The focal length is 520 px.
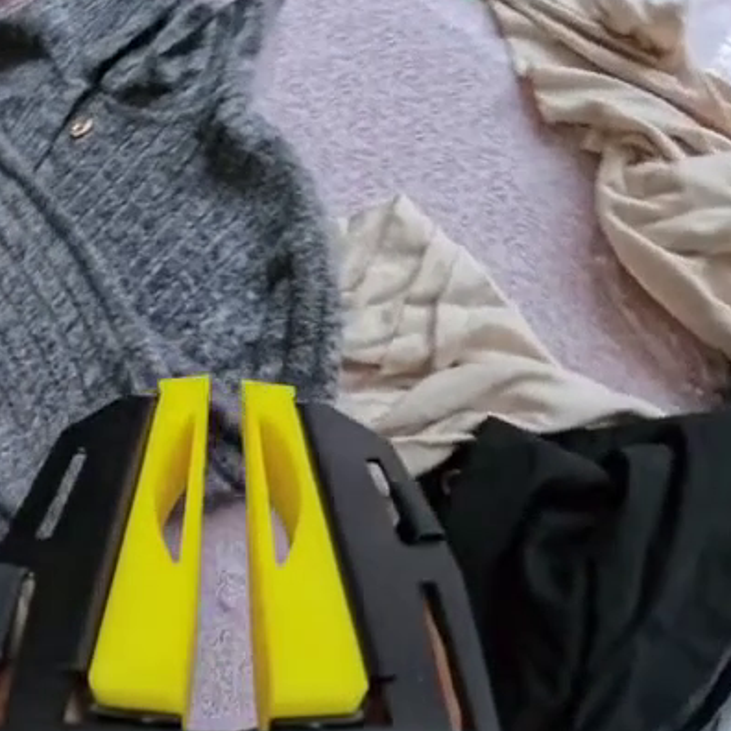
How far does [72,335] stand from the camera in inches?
12.52

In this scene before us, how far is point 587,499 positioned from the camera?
25.0 centimetres

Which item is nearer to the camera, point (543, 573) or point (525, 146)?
point (543, 573)

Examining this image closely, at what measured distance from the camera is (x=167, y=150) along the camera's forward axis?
0.353 metres

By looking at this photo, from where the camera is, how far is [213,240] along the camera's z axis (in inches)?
13.15

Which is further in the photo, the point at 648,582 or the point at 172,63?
the point at 172,63

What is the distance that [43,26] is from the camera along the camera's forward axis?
1.213 feet

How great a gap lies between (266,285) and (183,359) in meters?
0.070

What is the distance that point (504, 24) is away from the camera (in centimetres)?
33.9

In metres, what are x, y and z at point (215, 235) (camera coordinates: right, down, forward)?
(-0.099, -0.089, 0.335)

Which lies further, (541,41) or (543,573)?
(541,41)

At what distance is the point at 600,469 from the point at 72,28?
1.801 ft

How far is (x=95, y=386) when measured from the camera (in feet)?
1.002

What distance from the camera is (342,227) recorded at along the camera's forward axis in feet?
1.109

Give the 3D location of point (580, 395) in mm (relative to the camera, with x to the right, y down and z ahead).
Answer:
(118, 16, 279)

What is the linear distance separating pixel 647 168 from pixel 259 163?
245 mm

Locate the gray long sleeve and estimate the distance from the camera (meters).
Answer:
[69, 253], 0.336 meters

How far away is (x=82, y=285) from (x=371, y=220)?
20.8 centimetres
